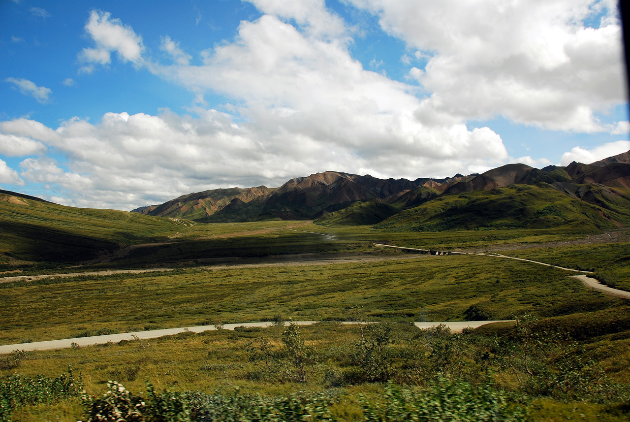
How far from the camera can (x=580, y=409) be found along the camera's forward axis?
37.5 feet

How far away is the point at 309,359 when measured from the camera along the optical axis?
24.3 metres

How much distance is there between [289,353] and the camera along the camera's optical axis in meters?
23.1

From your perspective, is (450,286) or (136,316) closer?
(136,316)

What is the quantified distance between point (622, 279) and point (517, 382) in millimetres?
58079

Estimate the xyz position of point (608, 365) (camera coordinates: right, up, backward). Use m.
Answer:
(17.19, -9.05, -18.34)

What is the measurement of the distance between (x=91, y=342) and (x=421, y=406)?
44.4 meters

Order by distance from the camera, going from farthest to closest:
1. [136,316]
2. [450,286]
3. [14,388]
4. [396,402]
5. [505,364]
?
[450,286] > [136,316] > [505,364] > [14,388] > [396,402]

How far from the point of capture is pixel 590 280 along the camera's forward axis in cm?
6212

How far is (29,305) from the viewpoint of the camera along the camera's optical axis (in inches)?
2975

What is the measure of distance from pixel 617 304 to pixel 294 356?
42167mm

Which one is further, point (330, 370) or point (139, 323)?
point (139, 323)

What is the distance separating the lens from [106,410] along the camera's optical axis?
11.2 metres

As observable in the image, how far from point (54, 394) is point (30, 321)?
62.5m

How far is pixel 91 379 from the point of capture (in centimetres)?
2258

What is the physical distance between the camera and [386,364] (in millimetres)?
21172

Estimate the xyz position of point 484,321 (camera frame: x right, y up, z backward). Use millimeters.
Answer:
(23355, -15230, -43281)

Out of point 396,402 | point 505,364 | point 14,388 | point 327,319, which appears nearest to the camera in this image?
point 396,402

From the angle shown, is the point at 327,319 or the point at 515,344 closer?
the point at 515,344

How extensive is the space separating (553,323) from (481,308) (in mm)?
20363

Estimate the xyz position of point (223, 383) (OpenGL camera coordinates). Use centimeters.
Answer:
(-606, -1137, -2067)

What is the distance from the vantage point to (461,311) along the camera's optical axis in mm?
50219

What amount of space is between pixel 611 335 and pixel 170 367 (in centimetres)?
3465
